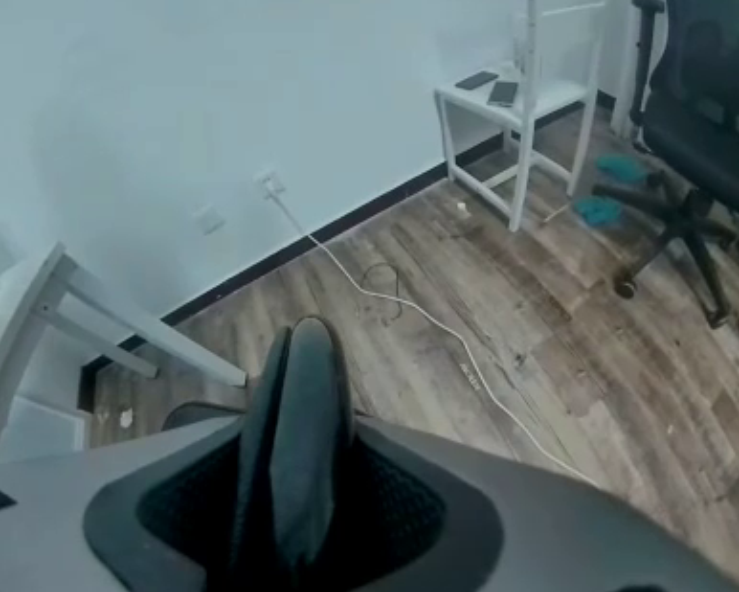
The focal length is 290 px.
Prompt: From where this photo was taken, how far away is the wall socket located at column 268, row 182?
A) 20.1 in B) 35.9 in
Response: B

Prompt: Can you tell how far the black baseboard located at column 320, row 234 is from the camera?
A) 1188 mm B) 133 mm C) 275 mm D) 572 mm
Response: A

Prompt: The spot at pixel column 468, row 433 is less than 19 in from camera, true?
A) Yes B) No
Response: B

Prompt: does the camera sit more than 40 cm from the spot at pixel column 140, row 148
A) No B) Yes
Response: B

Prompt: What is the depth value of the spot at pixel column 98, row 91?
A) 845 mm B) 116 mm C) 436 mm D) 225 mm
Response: C

